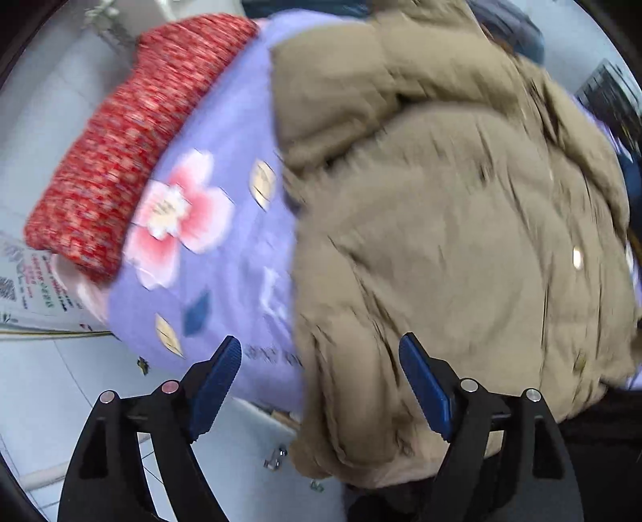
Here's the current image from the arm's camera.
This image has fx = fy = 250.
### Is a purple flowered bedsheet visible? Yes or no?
Yes

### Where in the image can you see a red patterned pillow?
(133, 137)

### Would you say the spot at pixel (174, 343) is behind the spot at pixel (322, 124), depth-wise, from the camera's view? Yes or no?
Yes

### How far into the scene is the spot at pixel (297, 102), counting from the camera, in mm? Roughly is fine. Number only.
178

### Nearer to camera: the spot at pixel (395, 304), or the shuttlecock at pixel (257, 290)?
Not visible

